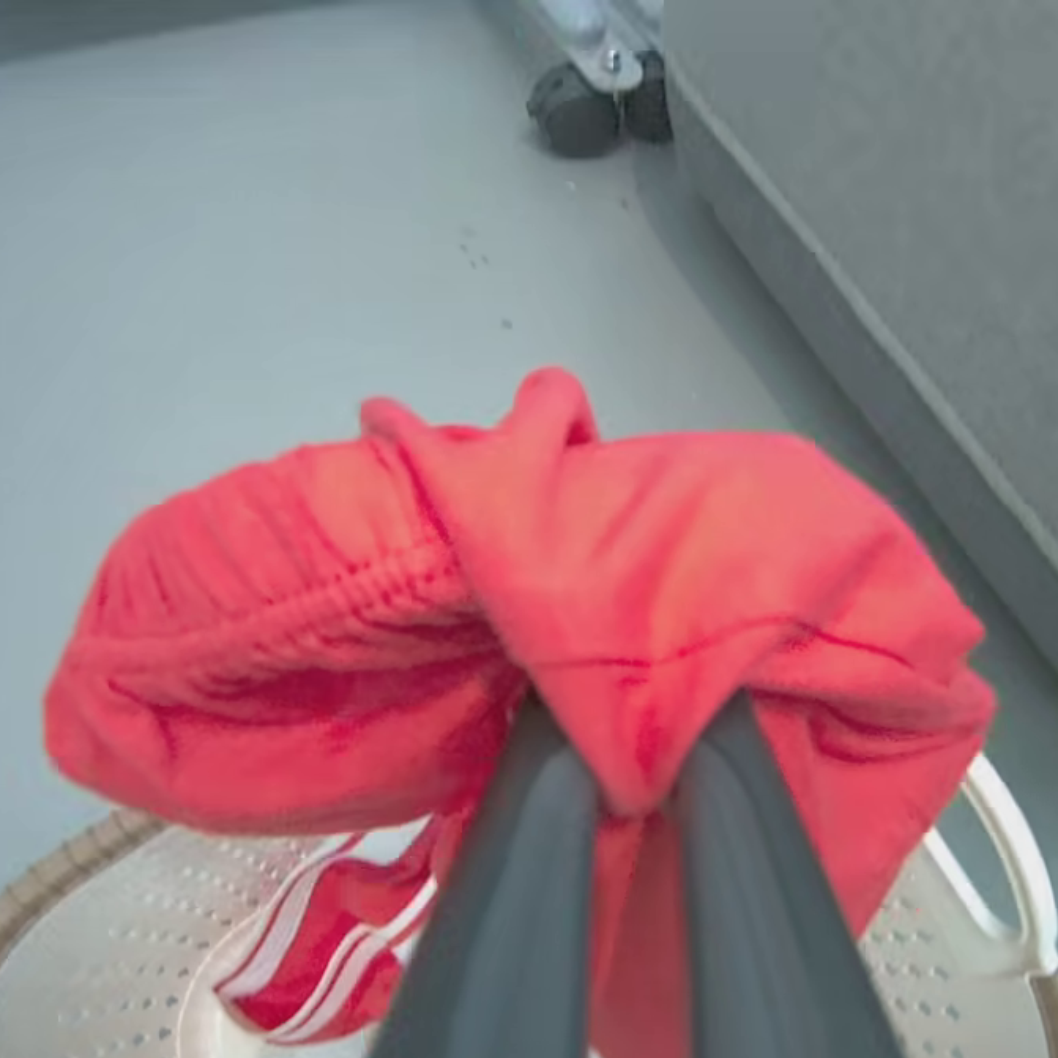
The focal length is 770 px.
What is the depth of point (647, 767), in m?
0.075
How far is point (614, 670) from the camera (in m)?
0.075
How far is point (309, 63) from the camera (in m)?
0.544
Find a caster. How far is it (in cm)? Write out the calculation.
Position in the image: (574, 112)
Edge pixels: (533, 87), (612, 144)
Size in the image = sqrt((612 - 533)^2 + (144 - 87)^2) = 97 px
Physical size: about 6.6 cm
Distance from the camera = focal length * physical size / size in the image = 770 * 6.6 / 97 = 52.4 cm
